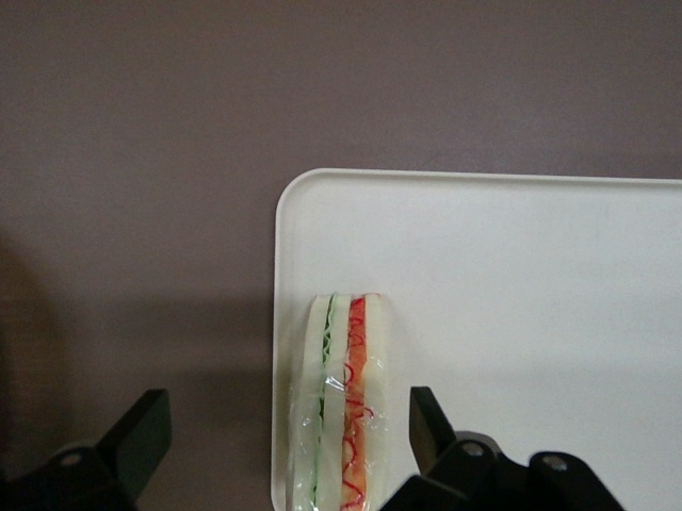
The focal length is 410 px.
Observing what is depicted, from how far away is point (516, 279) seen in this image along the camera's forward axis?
295mm

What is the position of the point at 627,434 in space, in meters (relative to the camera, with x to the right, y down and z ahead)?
(0.207, 0.127, 0.300)

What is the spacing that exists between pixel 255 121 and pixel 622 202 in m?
0.27

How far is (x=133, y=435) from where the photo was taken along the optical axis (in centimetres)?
11.8

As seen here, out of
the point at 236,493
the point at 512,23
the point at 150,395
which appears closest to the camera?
the point at 150,395

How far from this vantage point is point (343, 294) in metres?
0.30

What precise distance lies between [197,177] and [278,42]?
0.11m

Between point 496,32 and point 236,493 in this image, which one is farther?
point 236,493

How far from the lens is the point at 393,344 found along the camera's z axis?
30.1 cm

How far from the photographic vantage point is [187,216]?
0.30 meters

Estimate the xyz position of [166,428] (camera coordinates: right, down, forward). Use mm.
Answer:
(-61, 58, 143)

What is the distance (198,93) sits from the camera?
29.4 centimetres

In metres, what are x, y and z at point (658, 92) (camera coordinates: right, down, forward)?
(0.219, -0.118, 0.287)

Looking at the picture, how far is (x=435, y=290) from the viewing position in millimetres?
297

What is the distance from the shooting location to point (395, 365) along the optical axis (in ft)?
0.99

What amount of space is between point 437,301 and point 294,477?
5.86 inches

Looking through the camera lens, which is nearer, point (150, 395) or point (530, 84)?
point (150, 395)

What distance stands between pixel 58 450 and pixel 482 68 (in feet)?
1.38

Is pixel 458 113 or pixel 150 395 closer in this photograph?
pixel 150 395

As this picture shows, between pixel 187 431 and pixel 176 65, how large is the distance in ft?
0.88

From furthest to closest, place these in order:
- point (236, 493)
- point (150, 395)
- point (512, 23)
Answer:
point (236, 493)
point (512, 23)
point (150, 395)

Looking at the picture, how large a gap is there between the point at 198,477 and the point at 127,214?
0.20m

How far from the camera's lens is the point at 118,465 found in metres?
0.11
